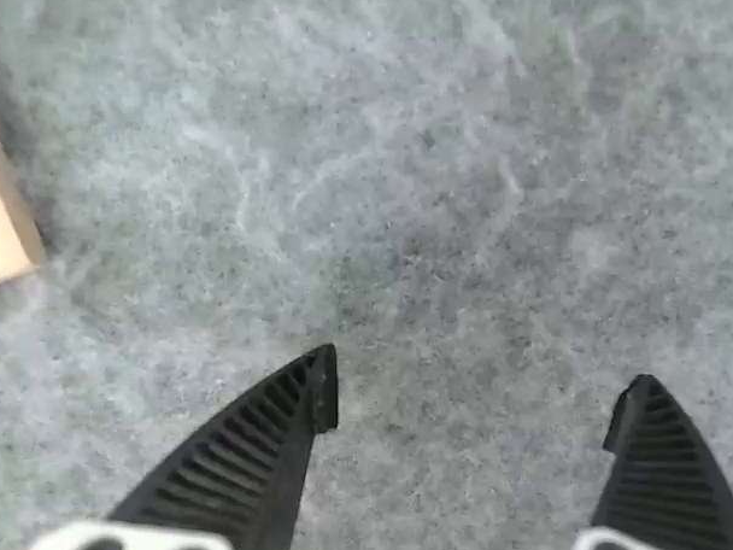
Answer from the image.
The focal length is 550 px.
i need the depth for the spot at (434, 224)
138 millimetres
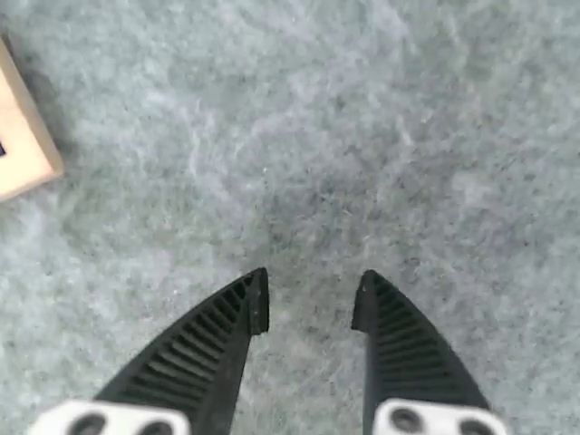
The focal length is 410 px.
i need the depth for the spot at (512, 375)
143 millimetres
